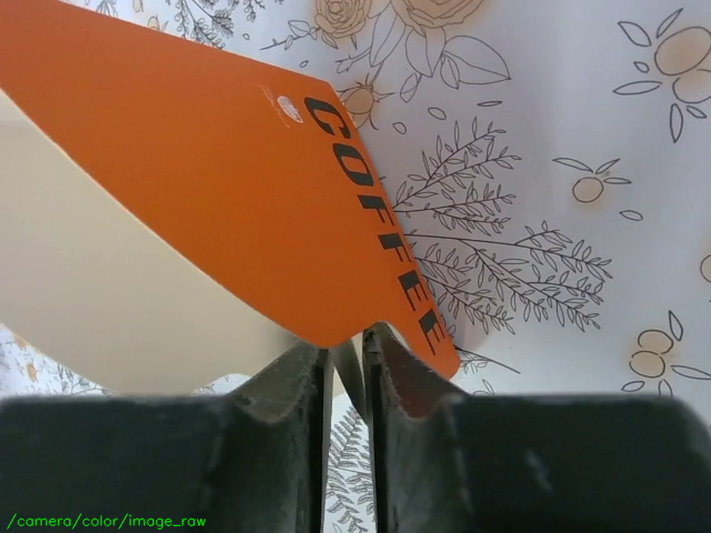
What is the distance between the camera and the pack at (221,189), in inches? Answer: Close to 3.6 inches.
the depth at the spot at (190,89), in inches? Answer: That's 4.0 inches.
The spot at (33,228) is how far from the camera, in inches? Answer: Roughly 3.8 inches from the viewpoint.
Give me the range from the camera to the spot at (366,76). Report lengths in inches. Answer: 6.7 inches, roughly.
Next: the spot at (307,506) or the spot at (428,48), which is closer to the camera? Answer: The spot at (307,506), I think.
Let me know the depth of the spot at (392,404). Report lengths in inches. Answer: I'd estimate 2.8 inches.
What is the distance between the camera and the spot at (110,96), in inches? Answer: Estimated at 3.2 inches.
